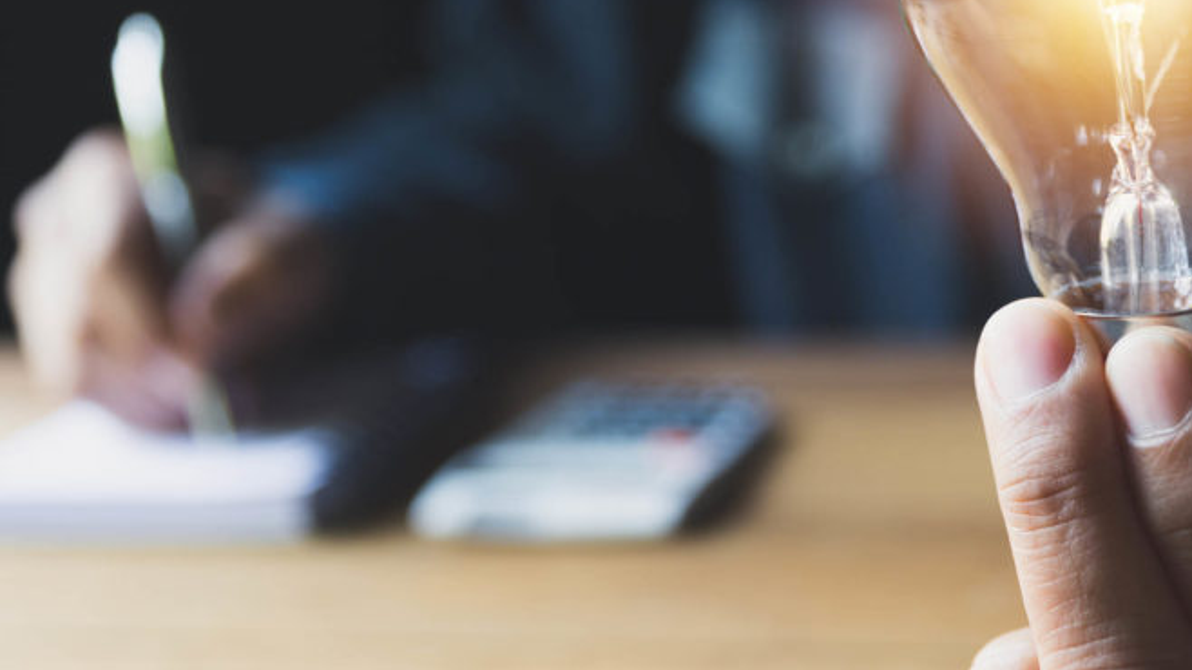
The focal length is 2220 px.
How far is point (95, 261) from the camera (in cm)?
60.0
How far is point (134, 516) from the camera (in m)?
0.530
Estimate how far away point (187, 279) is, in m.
0.611
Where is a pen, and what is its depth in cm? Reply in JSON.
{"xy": [162, 180], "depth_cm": 60.8}
